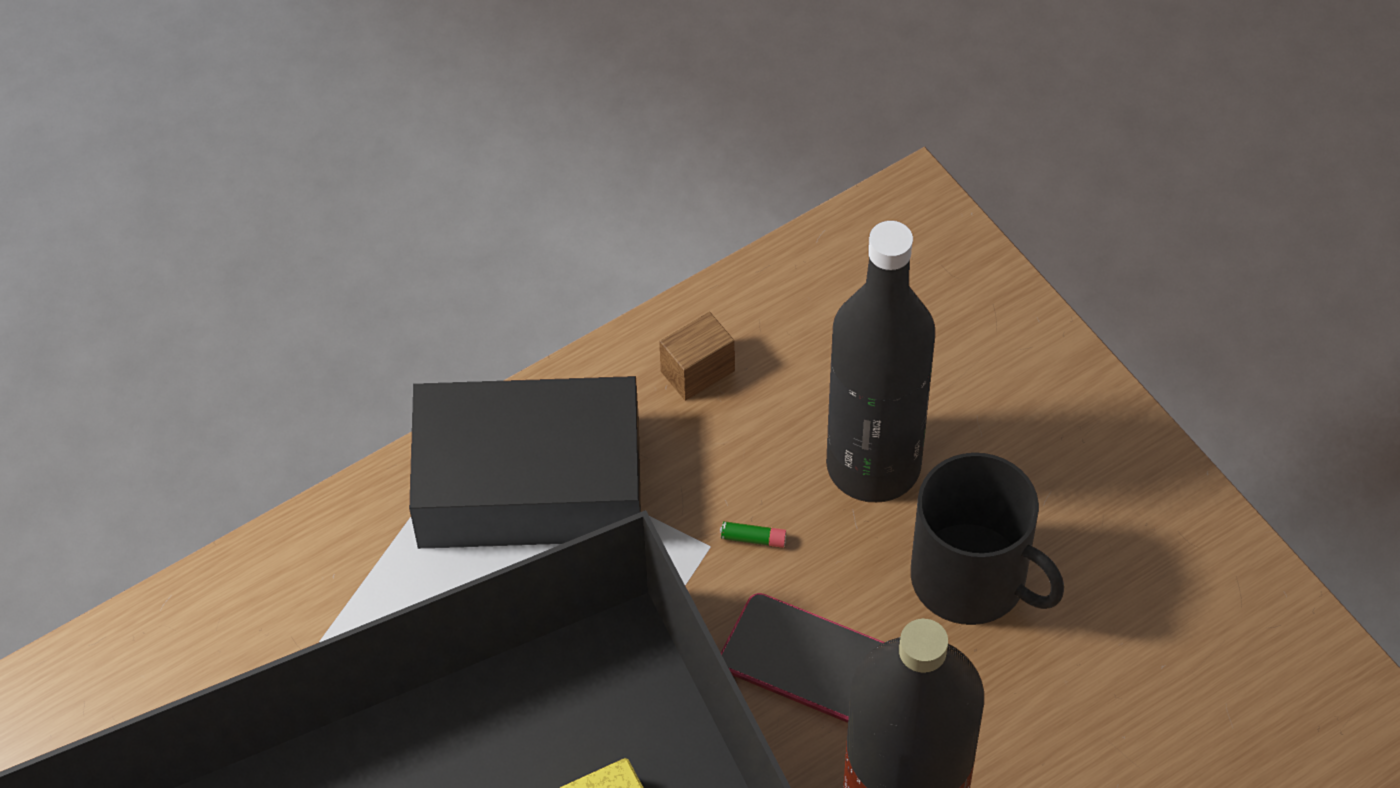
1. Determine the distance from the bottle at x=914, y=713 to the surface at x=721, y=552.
approx. 0.39 m
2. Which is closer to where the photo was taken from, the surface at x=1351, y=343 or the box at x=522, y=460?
the box at x=522, y=460
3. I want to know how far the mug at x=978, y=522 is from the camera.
approx. 2.07 m
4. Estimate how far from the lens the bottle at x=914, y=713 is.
approx. 1.70 m
